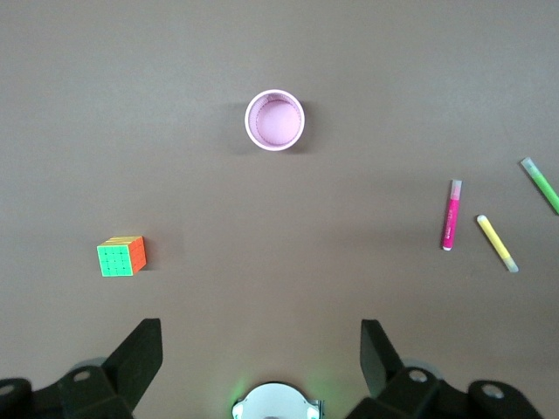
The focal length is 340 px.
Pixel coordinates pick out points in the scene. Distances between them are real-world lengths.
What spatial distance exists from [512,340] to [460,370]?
11.8 cm

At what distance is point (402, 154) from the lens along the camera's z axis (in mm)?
603

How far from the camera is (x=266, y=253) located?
2.154 feet

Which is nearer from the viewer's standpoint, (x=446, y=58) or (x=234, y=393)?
(x=446, y=58)

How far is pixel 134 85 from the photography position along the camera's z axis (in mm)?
597

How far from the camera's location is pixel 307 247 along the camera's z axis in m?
0.650

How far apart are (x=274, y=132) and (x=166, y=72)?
0.216 m

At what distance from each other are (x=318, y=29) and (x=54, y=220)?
24.00 inches

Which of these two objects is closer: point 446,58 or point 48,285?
point 446,58

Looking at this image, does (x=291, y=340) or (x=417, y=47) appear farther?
(x=291, y=340)

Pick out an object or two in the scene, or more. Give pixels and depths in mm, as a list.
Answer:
- pale pink cup [275, 120]: 595 mm

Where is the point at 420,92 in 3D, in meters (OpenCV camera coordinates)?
(0.238, -0.208, 0.578)

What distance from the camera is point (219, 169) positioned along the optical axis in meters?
0.624

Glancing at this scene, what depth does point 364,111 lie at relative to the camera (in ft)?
1.933

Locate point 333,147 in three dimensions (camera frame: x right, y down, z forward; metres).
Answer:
(0.092, -0.117, 0.606)

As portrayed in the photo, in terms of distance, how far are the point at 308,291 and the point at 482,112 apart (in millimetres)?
450

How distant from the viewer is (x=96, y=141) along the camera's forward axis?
24.49 inches

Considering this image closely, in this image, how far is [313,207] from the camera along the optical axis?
2.074 ft
